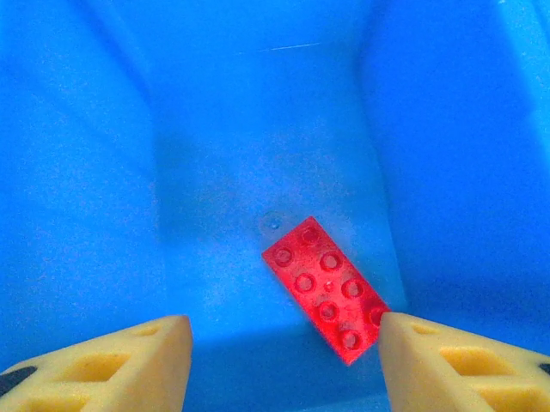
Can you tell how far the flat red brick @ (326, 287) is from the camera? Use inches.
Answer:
6 in
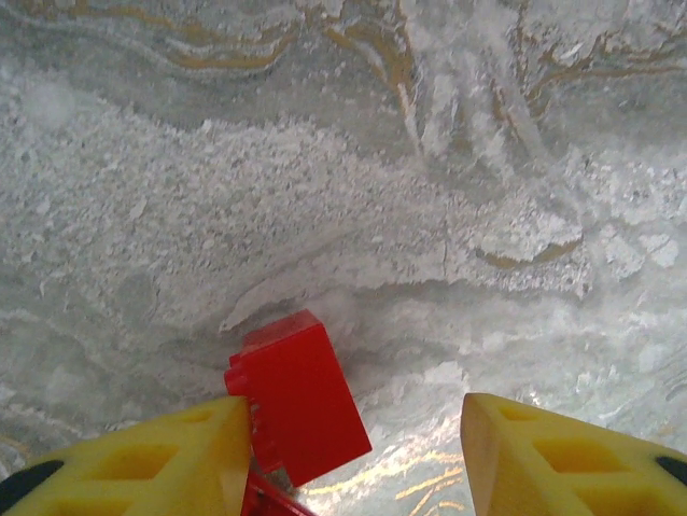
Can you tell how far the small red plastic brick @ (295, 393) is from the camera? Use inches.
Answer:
4 in
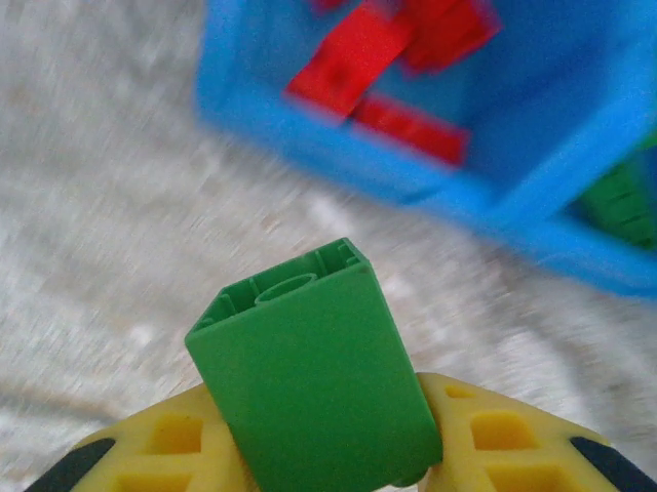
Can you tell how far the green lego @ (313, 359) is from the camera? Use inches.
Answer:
3 in
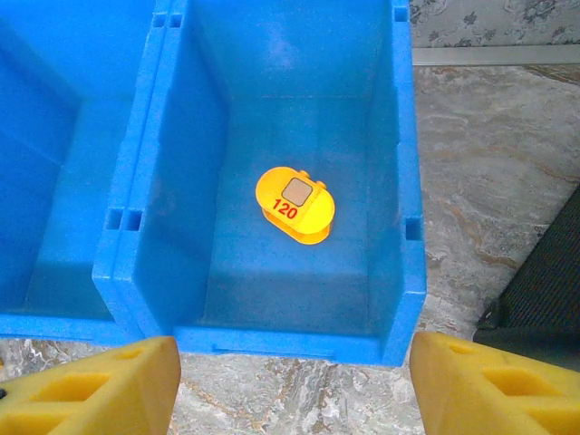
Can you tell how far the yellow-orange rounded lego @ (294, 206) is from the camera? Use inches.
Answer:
10 in
